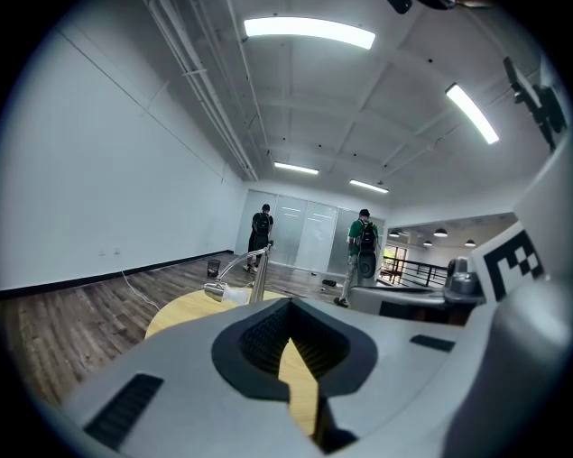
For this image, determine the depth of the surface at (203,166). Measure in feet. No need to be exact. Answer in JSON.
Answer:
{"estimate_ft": 9}
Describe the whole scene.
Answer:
A wide, round fisheye view shows a large, mostly empty room with pale walls, bright ceiling lights and a wood-look floor. Two people wearing dark backpacks stand toward the back near frosted glass panels. Grey gripper parts fill the foreground, with a light yellow round surface just beyond them.
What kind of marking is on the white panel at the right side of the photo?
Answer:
A black-and-white square marker pattern
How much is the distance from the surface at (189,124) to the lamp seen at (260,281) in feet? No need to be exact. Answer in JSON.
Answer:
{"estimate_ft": 10}
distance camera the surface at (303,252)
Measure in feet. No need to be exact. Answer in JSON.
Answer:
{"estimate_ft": 16}
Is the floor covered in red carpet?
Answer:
No, it isn't.
